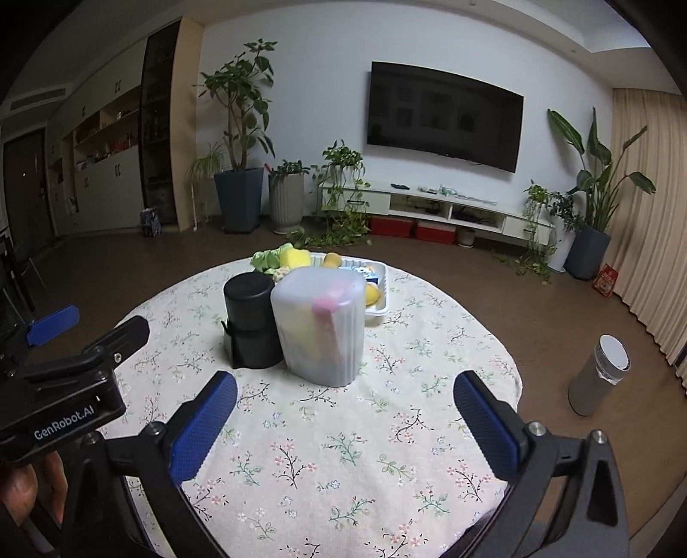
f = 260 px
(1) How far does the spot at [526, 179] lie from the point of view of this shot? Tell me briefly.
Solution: Somewhere near 179.0 cm.
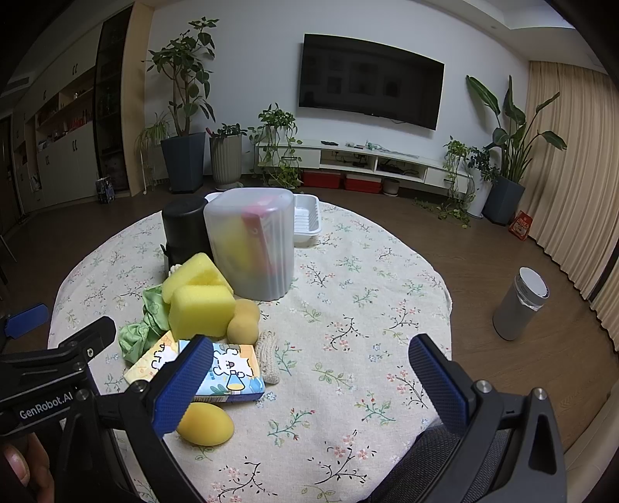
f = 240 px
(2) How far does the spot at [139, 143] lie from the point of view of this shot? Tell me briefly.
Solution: Somewhere near 163.3 cm.
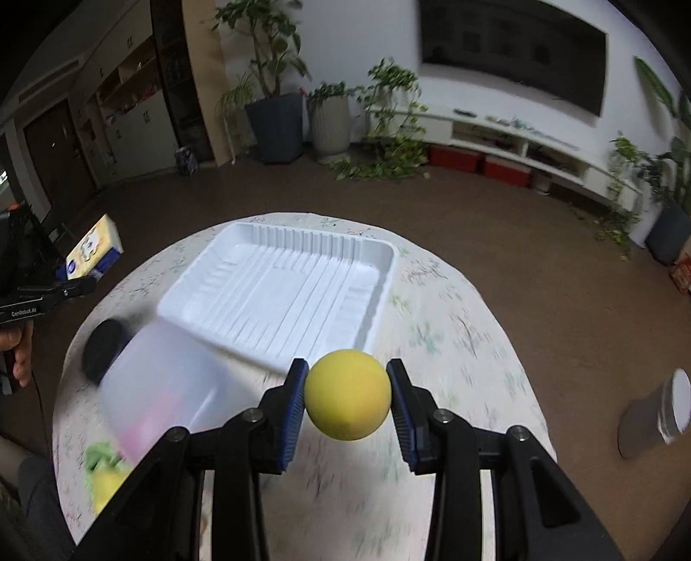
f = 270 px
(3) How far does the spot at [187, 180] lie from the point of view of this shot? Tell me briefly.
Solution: Somewhere near 193.1 cm.
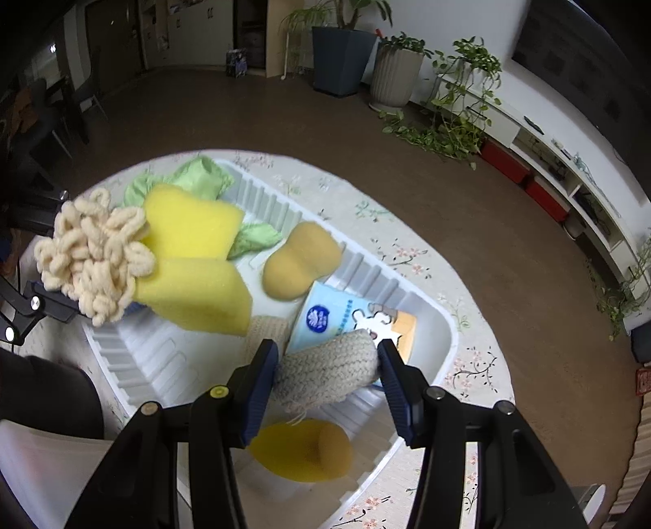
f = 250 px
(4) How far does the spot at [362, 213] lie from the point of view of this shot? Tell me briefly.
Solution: Somewhere near 23.3 cm.
